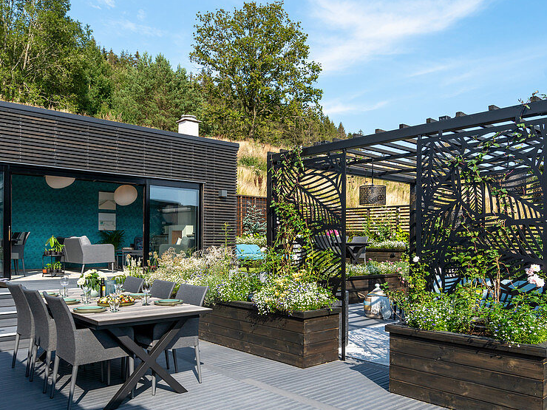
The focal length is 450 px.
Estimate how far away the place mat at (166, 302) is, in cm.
430.5
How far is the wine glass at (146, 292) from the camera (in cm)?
431.2
